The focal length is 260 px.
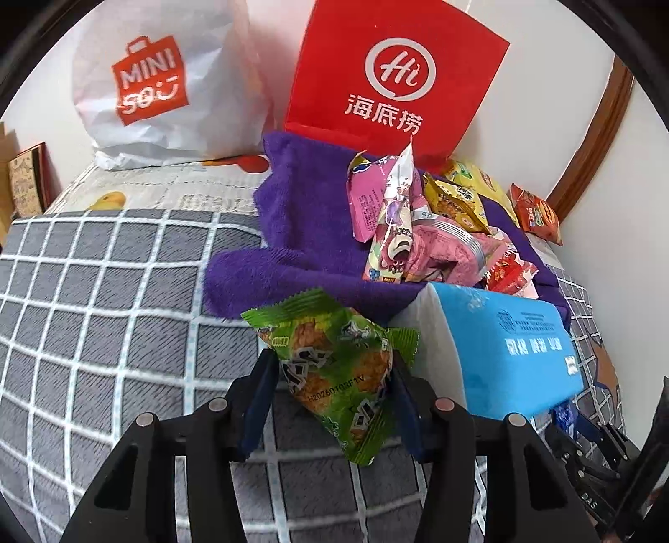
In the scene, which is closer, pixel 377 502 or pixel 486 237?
pixel 377 502

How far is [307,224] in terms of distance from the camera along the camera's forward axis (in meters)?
0.187

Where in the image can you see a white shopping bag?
[159, 84]

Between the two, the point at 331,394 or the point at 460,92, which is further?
the point at 460,92

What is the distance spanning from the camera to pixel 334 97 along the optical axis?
0.759ft

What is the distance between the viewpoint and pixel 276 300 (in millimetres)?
134

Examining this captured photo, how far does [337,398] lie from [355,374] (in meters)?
0.014

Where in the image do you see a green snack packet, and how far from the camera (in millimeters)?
(326, 346), 98 millimeters

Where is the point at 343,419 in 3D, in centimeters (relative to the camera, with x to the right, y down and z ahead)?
(0.6, 5.6, 10.2)

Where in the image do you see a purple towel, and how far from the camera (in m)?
[301,233], 0.174 m

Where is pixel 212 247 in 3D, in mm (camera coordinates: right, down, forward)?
(-84, -31, 168)

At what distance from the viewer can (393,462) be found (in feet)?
0.385

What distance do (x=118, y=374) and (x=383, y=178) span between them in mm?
232

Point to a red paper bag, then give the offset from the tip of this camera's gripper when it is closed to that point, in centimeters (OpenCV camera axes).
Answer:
(397, 75), offset (7.7, -27.9, 7.6)

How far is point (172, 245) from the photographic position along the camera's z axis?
16.1 centimetres

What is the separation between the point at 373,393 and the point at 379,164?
0.186 meters

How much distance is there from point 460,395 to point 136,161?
14.55 inches

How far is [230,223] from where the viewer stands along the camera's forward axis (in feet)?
0.604

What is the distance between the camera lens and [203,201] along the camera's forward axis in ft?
0.666

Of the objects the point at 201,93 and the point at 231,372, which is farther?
the point at 201,93

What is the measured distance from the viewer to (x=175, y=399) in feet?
0.355
